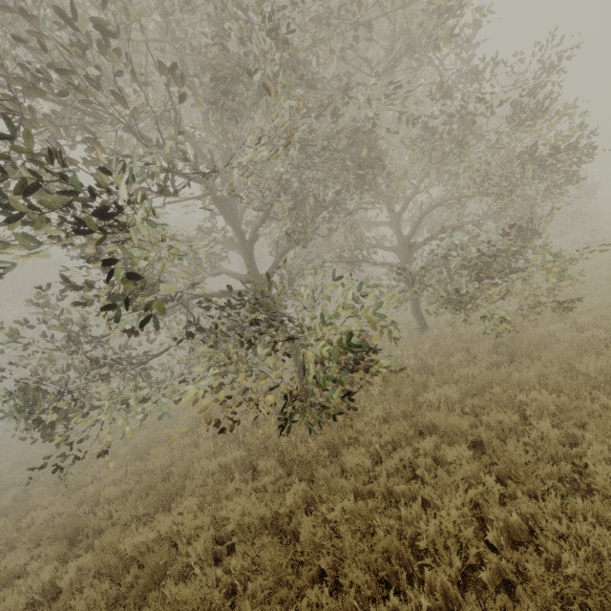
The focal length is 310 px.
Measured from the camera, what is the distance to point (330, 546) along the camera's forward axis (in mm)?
4176

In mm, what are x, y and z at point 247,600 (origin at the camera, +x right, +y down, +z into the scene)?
(-761, 3895, 4027)

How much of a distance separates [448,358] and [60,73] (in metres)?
10.5

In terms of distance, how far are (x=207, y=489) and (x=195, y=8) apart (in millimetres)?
9774

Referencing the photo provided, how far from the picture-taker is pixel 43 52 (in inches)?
142

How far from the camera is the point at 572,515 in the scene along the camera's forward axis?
12.3 ft

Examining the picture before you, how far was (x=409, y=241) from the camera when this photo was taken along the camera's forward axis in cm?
1156

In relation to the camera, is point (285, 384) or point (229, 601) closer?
point (229, 601)

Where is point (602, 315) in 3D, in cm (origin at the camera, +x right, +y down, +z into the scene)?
(789, 27, 811)

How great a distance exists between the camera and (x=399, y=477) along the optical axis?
516cm

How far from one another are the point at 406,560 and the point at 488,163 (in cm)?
870

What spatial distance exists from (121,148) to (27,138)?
2.08 meters

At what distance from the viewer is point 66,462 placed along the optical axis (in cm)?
1239

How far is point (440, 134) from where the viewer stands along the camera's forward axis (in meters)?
8.16

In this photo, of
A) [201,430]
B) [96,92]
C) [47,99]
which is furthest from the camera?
[201,430]

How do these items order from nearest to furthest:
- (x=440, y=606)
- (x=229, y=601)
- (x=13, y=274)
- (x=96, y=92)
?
(x=440, y=606), (x=229, y=601), (x=96, y=92), (x=13, y=274)

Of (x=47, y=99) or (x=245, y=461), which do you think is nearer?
(x=47, y=99)

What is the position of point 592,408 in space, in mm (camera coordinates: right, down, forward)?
(4798, 1716, 5109)

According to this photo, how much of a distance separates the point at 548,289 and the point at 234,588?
8.56m

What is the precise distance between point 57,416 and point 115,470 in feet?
16.2

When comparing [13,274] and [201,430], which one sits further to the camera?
[13,274]

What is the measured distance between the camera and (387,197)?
8.59 metres

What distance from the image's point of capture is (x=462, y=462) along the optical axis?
484cm
